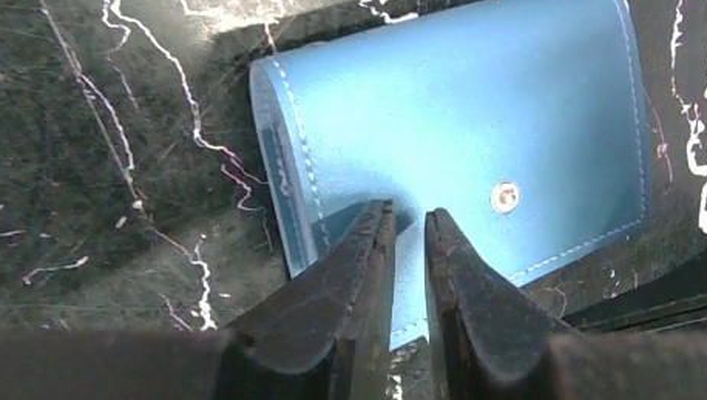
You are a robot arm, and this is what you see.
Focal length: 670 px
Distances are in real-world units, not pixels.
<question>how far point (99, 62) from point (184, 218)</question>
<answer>4.3 cm</answer>
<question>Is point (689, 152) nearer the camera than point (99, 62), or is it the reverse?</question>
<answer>point (99, 62)</answer>
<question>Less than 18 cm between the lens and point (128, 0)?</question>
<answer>yes</answer>
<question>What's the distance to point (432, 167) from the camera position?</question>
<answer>15.4 cm</answer>
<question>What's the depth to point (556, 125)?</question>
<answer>16.8 cm</answer>
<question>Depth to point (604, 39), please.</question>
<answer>16.8 cm</answer>
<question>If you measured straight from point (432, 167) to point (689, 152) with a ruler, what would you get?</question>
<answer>16.0 cm</answer>
